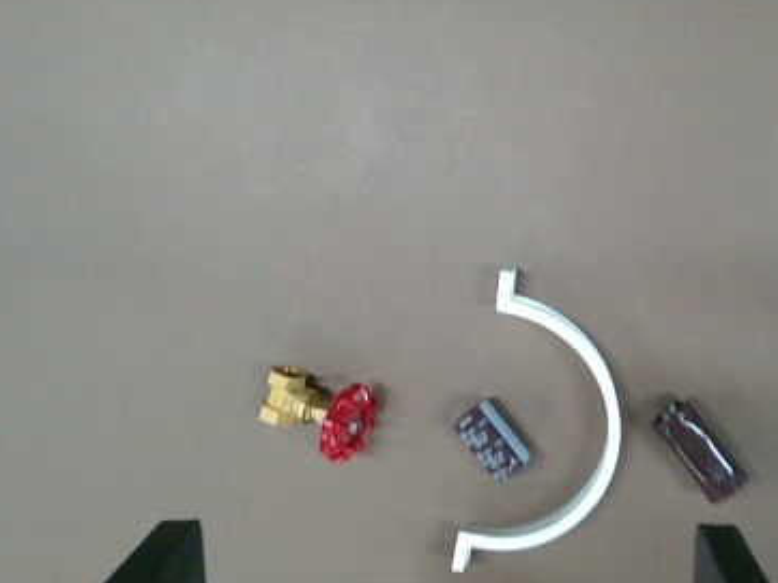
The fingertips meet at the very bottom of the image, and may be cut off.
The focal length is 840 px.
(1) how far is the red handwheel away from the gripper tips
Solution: It's 37.6 cm.
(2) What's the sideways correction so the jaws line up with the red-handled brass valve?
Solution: Roughly 12.5 cm to the left.
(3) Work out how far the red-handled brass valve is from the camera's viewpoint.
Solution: About 54.5 cm from the camera.
